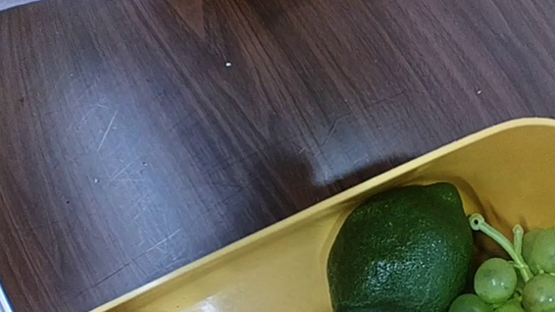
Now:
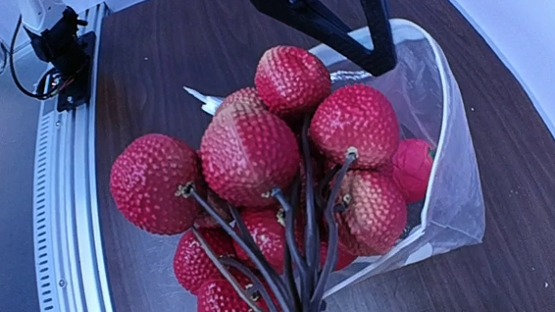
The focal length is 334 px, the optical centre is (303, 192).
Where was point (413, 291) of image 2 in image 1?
[375, 59]
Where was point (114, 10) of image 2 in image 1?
out of view
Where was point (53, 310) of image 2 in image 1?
out of view
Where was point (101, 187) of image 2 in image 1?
out of view
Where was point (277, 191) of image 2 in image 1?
moved
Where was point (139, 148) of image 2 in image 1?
moved
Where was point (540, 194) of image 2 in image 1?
out of view
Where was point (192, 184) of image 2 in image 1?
moved
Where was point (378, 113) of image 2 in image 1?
moved
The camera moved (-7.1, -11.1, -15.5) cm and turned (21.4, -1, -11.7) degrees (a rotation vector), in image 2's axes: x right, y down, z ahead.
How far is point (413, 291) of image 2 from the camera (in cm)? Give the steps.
Same point in image 1: (375, 59)
Lens distortion: too large to triangulate
Depth ≈ 36.1 cm
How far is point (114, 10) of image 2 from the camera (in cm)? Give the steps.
Same point in image 1: out of view, so can't triangulate
Depth ≈ 63.1 cm
